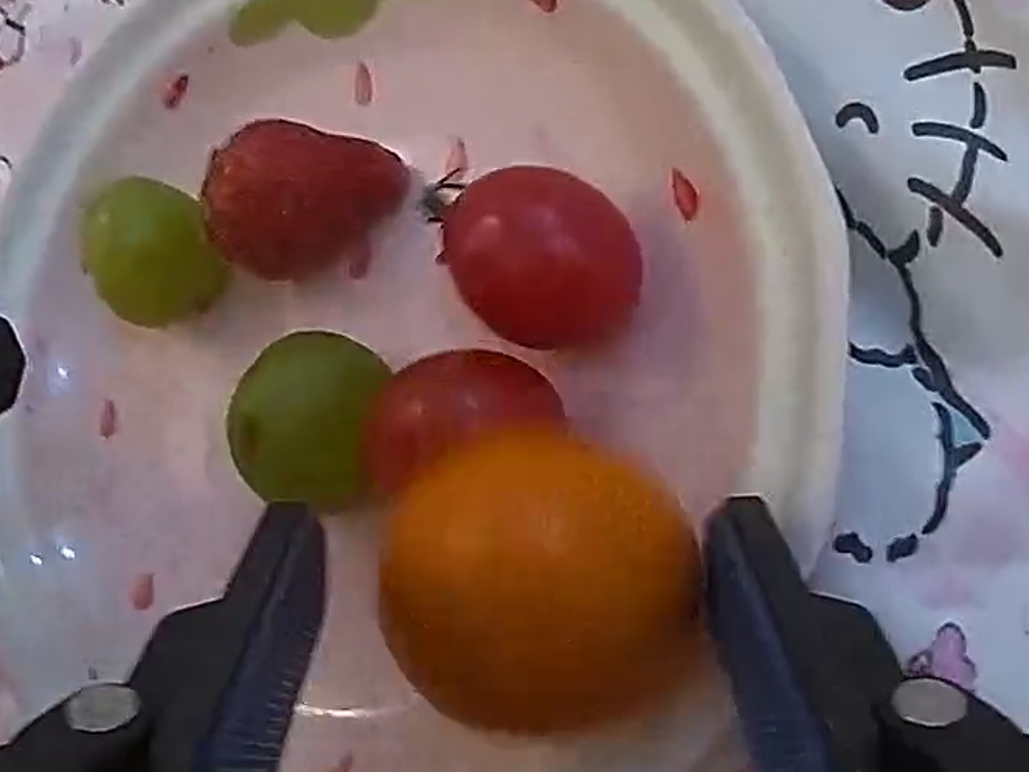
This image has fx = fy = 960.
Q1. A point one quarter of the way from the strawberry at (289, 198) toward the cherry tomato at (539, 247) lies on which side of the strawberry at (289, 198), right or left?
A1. Right

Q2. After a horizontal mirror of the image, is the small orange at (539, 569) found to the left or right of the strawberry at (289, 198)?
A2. Left

